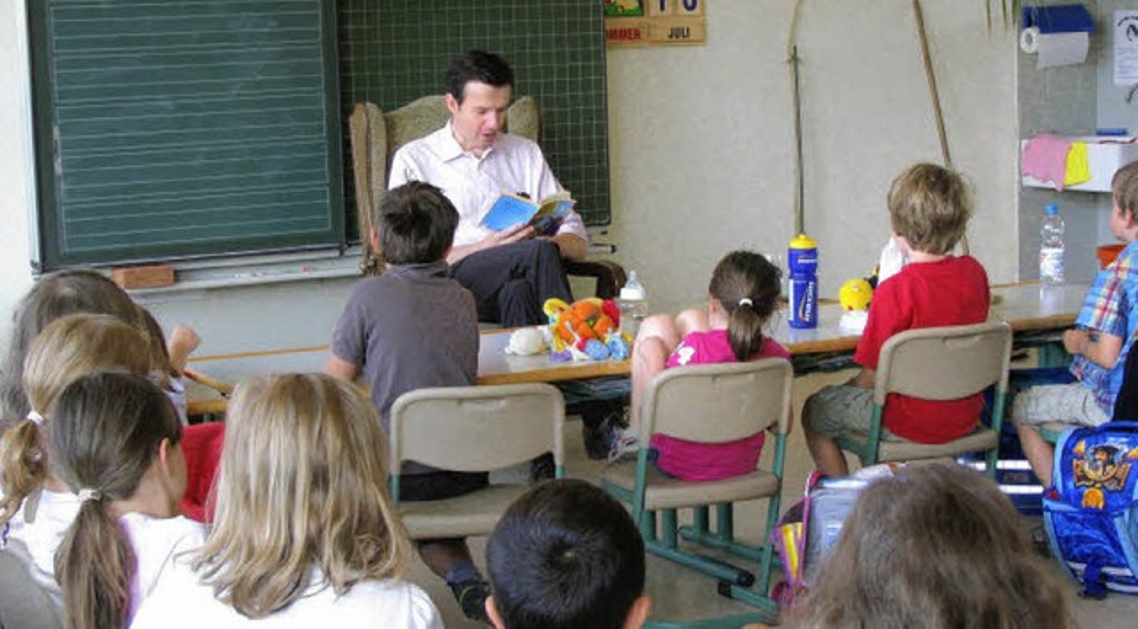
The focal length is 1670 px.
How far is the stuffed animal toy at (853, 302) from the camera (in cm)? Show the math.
Edges: (859, 277), (851, 333)
Actual size: about 15.7 cm
Apparent size = sqrt((859 - 851)^2 + (333 - 277)^2) = 57 px
Depth = focal length * actual size / apparent size = 1670 * 15.7 / 57 = 460.0 cm
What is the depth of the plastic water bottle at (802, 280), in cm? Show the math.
Edges: (802, 233), (802, 329)
Actual size: about 26.3 cm
Apparent size = 329 - 233 = 96 px
Depth = focal length * actual size / apparent size = 1670 * 26.3 / 96 = 457.5 cm
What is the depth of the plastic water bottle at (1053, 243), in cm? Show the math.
Edges: (1052, 202), (1052, 285)
Actual size: about 26.0 cm
Apparent size = 285 - 202 = 83 px
Depth = focal length * actual size / apparent size = 1670 * 26.0 / 83 = 523.1 cm
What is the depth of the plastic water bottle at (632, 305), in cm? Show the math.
Edges: (628, 271), (636, 336)
Actual size: about 18.3 cm
Apparent size = sqrt((636 - 628)^2 + (336 - 271)^2) = 65 px
Depth = focal length * actual size / apparent size = 1670 * 18.3 / 65 = 470.2 cm
